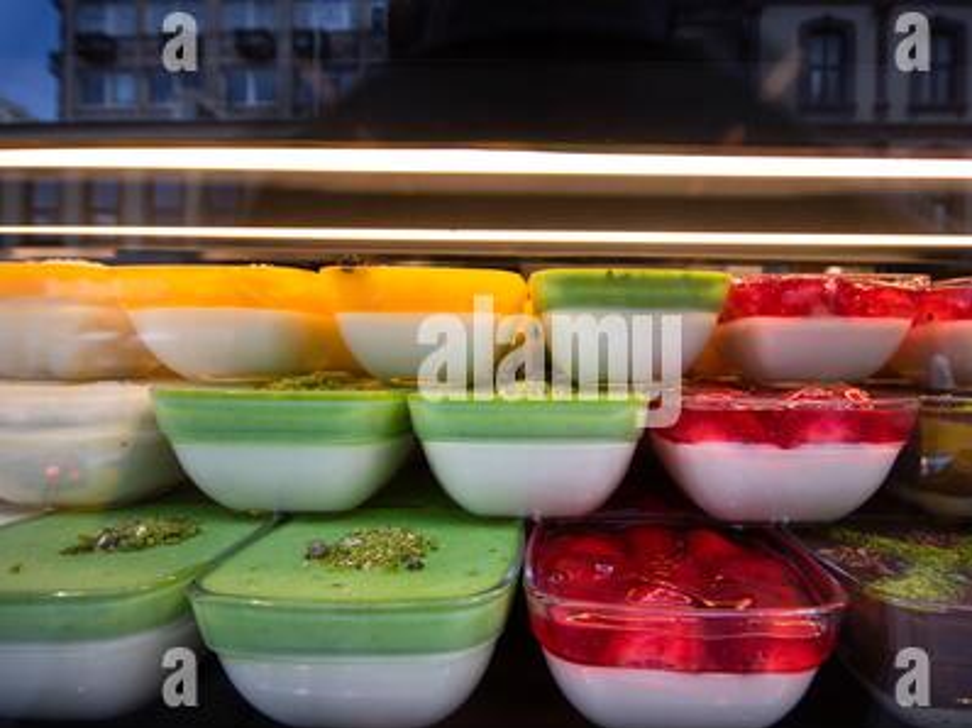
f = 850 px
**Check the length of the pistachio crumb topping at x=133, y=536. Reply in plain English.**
56 millimeters, roughly.

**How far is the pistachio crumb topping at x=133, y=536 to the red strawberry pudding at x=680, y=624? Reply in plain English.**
My estimate is 217 millimeters.

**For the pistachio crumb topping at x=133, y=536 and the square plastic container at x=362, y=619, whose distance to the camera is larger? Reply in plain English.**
The farther one is the pistachio crumb topping.

